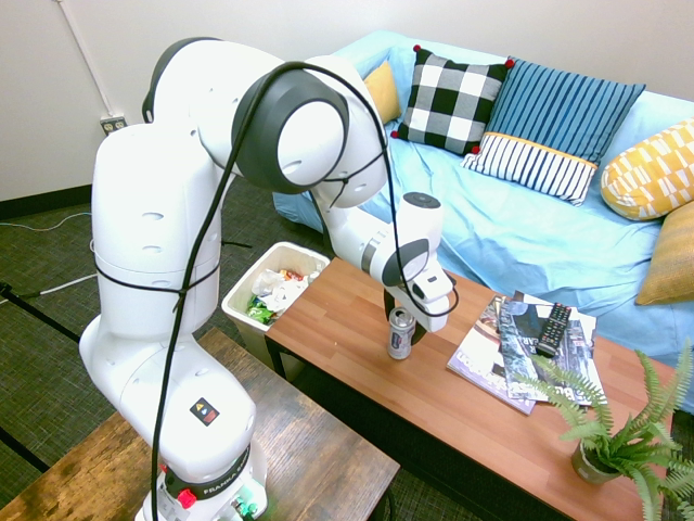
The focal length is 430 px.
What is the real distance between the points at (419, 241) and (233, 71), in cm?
43.6
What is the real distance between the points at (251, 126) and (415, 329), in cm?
65.4
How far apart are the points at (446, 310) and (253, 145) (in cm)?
57.7
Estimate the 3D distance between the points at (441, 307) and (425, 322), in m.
0.055
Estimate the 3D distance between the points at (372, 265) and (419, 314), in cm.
19.9
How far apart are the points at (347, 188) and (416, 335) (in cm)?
48.1
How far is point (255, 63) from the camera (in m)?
0.363
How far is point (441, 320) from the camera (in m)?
0.824
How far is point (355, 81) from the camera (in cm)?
44.3
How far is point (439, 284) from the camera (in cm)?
79.8
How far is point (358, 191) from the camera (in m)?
0.525
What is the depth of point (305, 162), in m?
0.348
